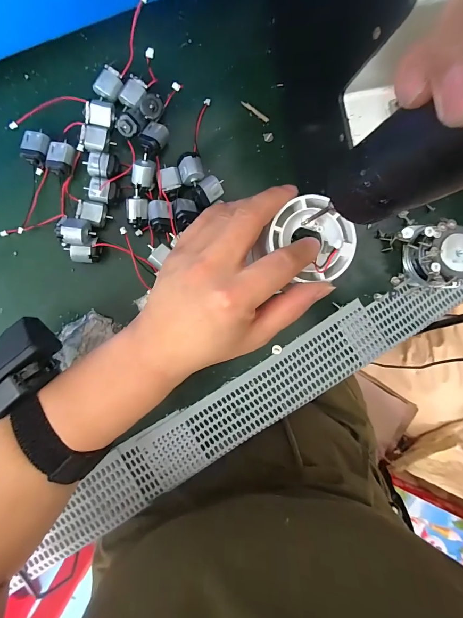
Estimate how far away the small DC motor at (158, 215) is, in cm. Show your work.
Edge pixels: (159, 199), (159, 230)
Physical span: about 2.5 cm
Apparent span = 230 - 199 = 31 px
Focal length: about 310 px
Depth = focal length * physical span / apparent span = 310 * 2.5 / 31 = 25.0 cm
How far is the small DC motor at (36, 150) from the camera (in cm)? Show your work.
Edge pixels: (41, 131), (32, 164)
Physical span: about 2.7 cm
Apparent span = sqrt((41 - 32)^2 + (164 - 131)^2) = 34 px
Depth = focal length * physical span / apparent span = 310 * 2.7 / 34 = 24.6 cm
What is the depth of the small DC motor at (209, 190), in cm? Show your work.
Edge pixels: (195, 200), (221, 182)
Physical span: about 2.5 cm
Apparent span = sqrt((221 - 195)^2 + (200 - 182)^2) = 32 px
Depth = focal length * physical span / apparent span = 310 * 2.5 / 32 = 24.2 cm
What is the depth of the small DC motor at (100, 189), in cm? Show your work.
Edge pixels: (86, 189), (117, 189)
Physical span: about 2.4 cm
Apparent span = 117 - 86 = 31 px
Depth = focal length * physical span / apparent span = 310 * 2.4 / 31 = 24.0 cm
